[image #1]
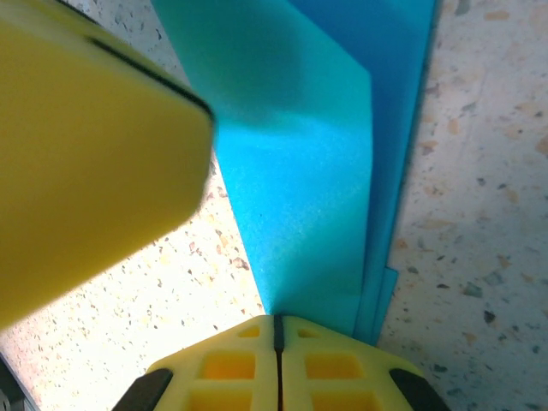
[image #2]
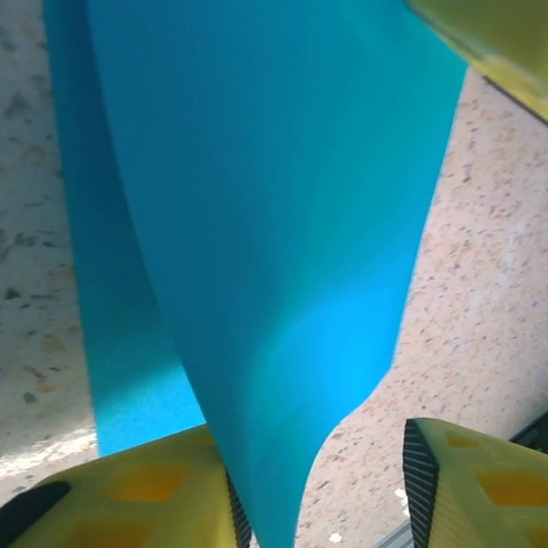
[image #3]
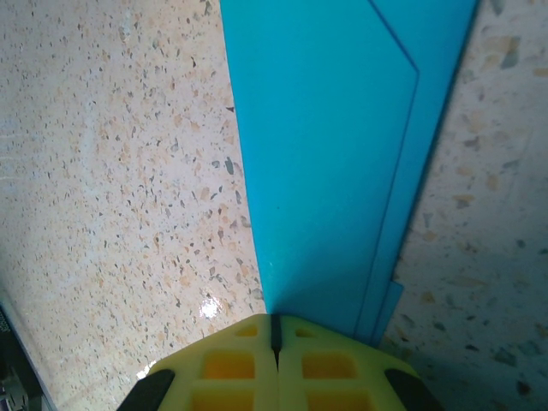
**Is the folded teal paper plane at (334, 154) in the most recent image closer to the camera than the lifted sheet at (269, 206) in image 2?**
yes

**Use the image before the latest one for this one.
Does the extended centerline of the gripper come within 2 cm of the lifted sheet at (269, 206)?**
no

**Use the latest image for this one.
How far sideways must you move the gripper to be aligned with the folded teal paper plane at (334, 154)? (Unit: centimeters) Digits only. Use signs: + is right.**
1.1

